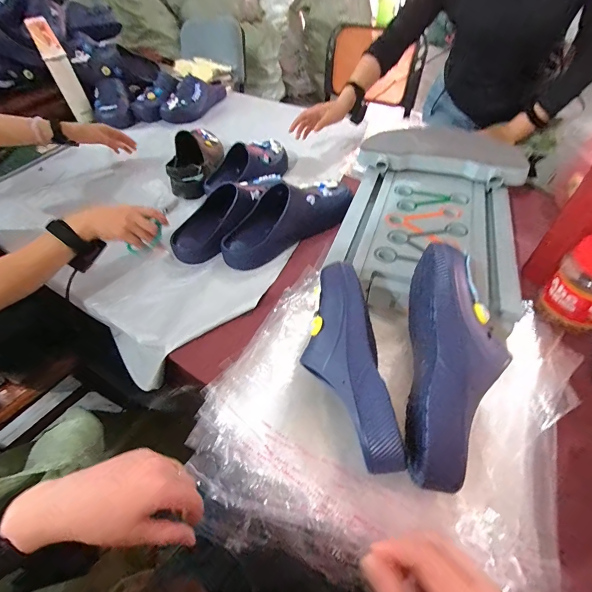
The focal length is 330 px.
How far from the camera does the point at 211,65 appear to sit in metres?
1.813

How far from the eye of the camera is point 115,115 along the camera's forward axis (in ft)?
3.606

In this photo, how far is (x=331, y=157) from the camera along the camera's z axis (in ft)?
3.173

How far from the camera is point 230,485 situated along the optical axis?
0.371 metres

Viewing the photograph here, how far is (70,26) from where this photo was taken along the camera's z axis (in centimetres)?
114.2

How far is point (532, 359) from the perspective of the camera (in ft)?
1.543

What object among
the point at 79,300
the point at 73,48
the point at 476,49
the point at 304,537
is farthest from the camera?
the point at 73,48

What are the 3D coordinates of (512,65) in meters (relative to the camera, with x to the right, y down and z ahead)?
(0.621, -0.660, 0.935)

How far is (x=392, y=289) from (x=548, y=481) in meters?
0.300

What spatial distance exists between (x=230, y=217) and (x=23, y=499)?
0.528 metres

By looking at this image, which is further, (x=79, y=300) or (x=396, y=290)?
(x=79, y=300)

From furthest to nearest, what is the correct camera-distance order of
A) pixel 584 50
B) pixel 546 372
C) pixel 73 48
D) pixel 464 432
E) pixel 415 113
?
pixel 415 113 > pixel 73 48 > pixel 584 50 > pixel 546 372 > pixel 464 432

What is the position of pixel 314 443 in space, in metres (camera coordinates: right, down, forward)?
(0.022, 0.176, 0.390)

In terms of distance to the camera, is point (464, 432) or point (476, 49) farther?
point (476, 49)

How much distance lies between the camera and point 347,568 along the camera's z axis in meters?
0.345

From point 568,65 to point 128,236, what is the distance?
46.99 inches

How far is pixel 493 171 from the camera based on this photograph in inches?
26.71

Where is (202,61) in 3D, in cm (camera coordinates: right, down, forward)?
(-52.6, -131.7, 183.0)

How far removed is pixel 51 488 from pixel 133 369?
0.371 meters

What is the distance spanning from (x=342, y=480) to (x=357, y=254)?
1.133ft

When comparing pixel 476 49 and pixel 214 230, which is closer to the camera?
pixel 214 230

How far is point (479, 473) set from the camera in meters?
0.364

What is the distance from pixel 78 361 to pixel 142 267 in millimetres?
384
